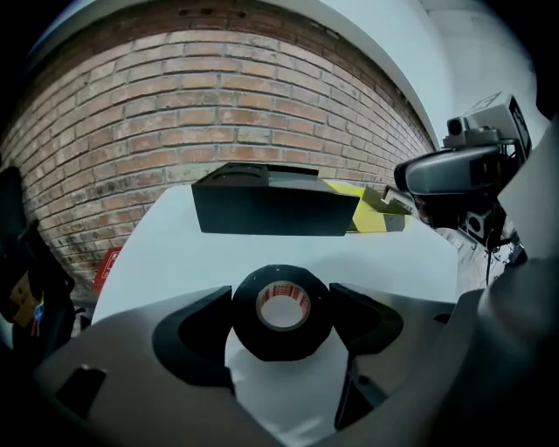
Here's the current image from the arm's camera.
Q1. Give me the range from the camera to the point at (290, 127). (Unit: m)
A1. about 0.418 m

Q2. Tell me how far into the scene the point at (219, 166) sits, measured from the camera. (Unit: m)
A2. about 0.401 m

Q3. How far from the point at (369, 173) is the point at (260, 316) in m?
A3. about 0.942 m

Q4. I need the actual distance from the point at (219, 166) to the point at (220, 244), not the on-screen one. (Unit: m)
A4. about 0.332 m

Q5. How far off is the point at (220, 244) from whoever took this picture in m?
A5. about 0.181 m

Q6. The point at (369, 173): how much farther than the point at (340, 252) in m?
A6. about 0.527 m

